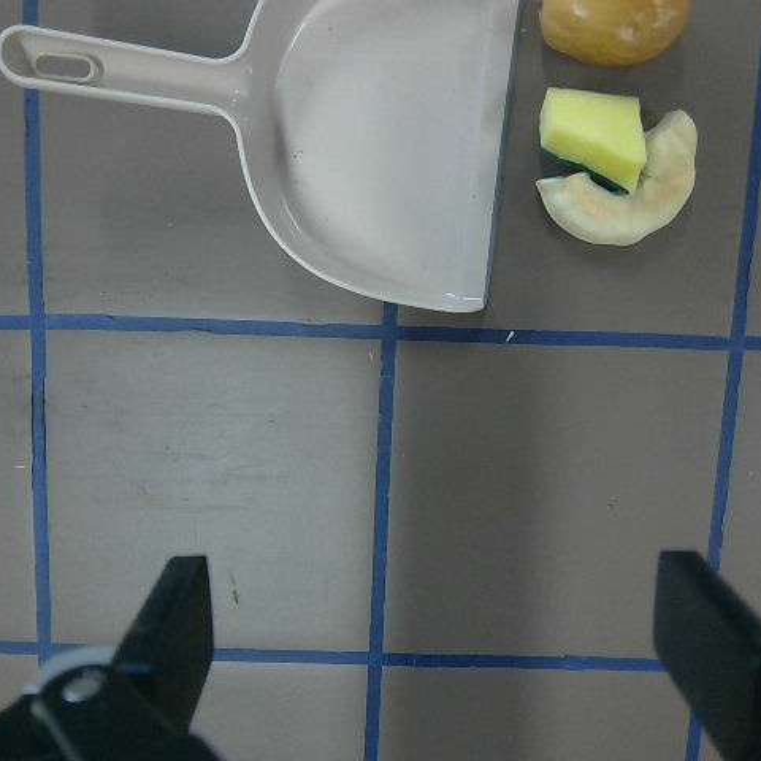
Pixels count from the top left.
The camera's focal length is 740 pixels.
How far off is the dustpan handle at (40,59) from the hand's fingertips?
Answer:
15.2 inches
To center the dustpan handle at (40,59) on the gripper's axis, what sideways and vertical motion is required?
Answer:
left by 8.1 inches, then up by 6.3 inches
